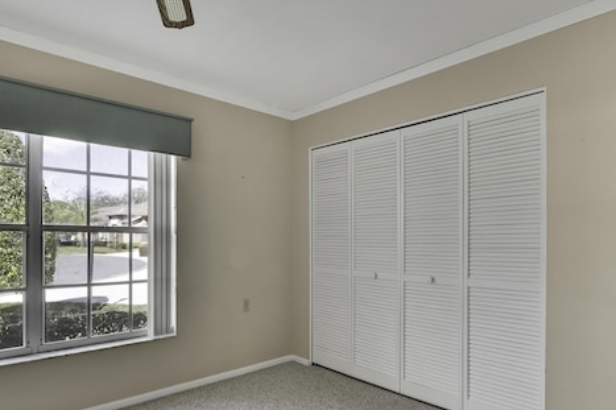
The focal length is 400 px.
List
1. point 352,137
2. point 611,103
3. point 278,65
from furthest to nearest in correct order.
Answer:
point 352,137 → point 278,65 → point 611,103

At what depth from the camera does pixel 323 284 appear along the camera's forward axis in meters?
3.90

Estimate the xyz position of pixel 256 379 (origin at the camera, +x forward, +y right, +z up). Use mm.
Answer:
(3516, -473, -1577)

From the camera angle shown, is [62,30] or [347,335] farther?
[347,335]

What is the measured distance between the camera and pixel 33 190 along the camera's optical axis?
2.53 metres

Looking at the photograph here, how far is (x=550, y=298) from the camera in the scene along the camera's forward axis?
2.55 m

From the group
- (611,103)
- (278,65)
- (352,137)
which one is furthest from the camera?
(352,137)

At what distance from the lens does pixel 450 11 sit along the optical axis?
252 centimetres

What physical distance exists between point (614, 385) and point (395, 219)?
5.46 feet

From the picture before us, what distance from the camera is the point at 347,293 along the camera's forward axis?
3698 mm

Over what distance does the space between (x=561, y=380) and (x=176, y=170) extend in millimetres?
2981

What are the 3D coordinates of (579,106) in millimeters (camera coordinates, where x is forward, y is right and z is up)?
(2534, 1553, 565)

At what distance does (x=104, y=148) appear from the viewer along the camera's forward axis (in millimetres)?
2886

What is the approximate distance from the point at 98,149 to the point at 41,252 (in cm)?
84

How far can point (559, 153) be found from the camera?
2580mm

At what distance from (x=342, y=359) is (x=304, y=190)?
5.49 feet

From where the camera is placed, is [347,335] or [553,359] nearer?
[553,359]

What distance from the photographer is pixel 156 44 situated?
8.92ft

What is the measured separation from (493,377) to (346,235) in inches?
62.3

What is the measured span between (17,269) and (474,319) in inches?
122

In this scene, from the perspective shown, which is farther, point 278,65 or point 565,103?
point 278,65

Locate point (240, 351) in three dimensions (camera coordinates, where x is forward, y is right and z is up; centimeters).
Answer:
(364, -64, -137)

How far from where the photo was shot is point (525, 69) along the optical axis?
9.03ft
